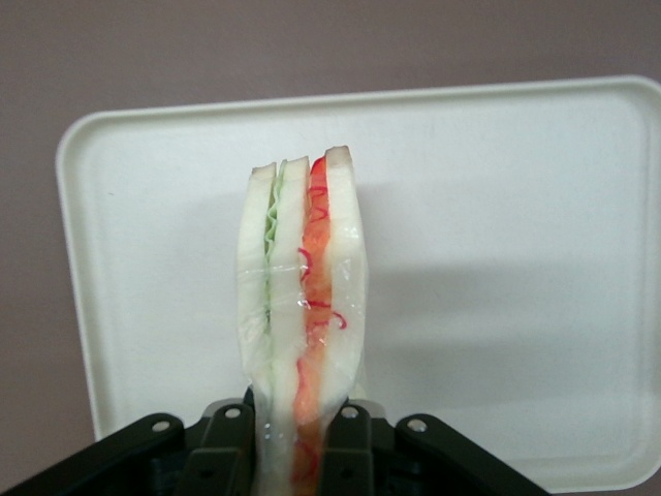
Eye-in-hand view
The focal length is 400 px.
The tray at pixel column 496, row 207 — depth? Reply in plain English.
25.7 centimetres or so.
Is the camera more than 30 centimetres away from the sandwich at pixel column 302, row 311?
No.
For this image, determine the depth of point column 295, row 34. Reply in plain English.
It's roughly 24.6 centimetres from the lens.
